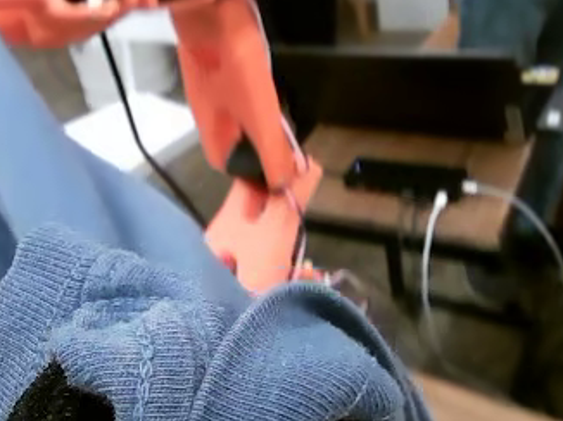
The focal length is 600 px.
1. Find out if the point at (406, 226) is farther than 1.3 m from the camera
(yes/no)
no
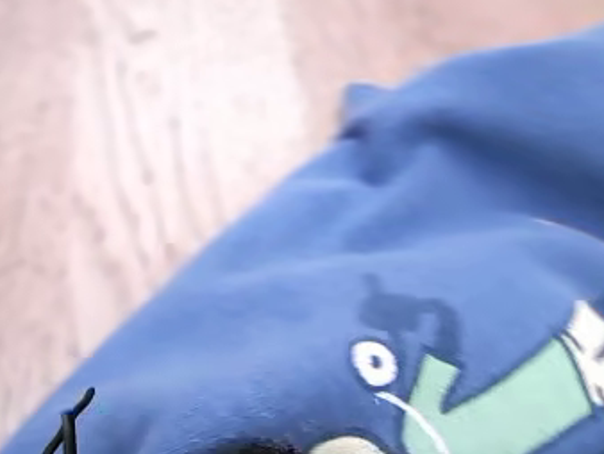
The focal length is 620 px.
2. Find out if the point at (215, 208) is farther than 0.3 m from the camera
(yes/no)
no
